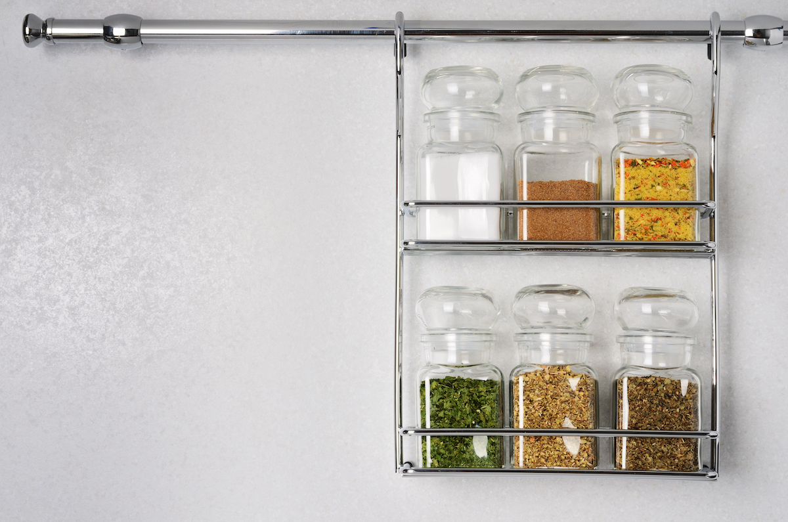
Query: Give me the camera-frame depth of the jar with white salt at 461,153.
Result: About 508mm.
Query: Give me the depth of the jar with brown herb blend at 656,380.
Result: About 490mm.
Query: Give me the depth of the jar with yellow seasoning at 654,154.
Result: About 503mm.
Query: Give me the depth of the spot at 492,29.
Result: About 536mm.
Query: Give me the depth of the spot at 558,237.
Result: About 498mm.
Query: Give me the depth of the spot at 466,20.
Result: About 555mm.
